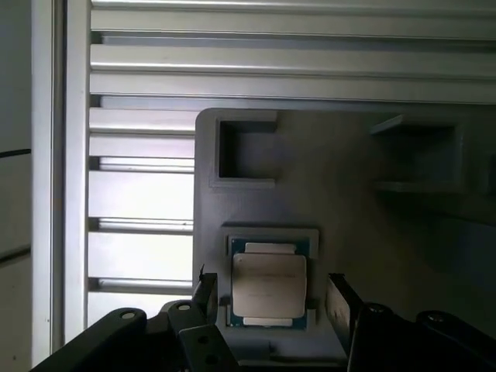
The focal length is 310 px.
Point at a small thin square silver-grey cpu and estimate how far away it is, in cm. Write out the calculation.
Position in the image: (269, 282)
Opposite edges: (232, 285), (306, 285)
Size in the image = 306 − 232 = 74 px
Real size ≈ 4.2 cm
Distance = focal length × real size ÷ size in the image = 310 × 4.2 ÷ 74 = 17.6 cm
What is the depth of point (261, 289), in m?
0.175
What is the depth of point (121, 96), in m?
0.195
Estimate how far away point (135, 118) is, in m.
0.194
